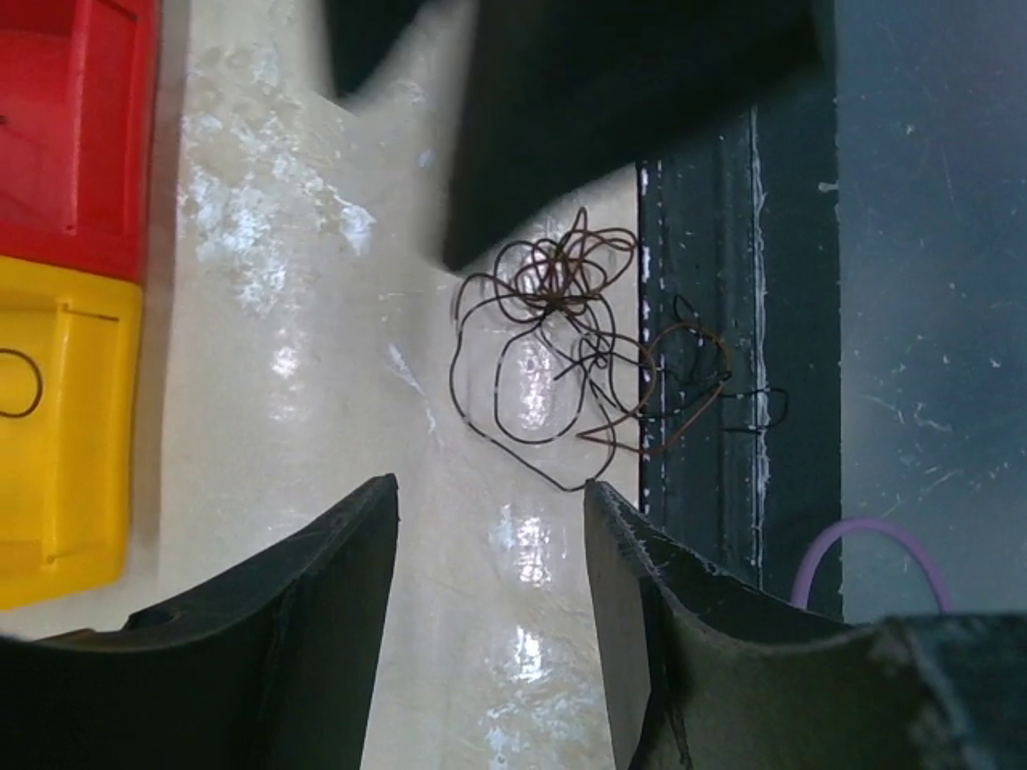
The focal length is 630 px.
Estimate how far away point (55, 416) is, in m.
0.227
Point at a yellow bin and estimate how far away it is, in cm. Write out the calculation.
Location: (69, 324)
Edge pixels: (71, 271), (71, 592)
Apparent size = 592 - 271 = 321 px
Physical size ≈ 11.8 cm
Distance = focal length · physical size / apparent size = 630 · 11.8 / 321 = 23.2 cm
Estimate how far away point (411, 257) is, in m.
0.298
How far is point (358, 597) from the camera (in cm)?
11.0
